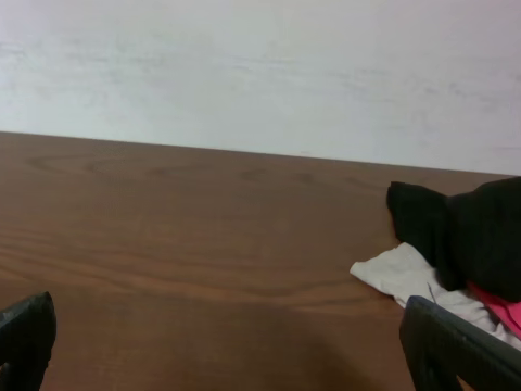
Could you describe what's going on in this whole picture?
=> A brown wood-grain surface stretches across the view, with a plain whitish area behind it. On the right is a small heap of what looks like crumpled fabric in black, pale grey and pinkish red. Dark gripper fingers poke in at the lower left and lower right corners.
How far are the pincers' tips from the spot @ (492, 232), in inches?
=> roughly 12.1 inches
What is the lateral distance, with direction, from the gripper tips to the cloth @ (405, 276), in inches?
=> right by 7.0 inches
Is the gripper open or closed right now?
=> It looks open
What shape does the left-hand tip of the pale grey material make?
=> A pointed corner
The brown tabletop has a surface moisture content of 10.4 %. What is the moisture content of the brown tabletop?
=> 10.4 %
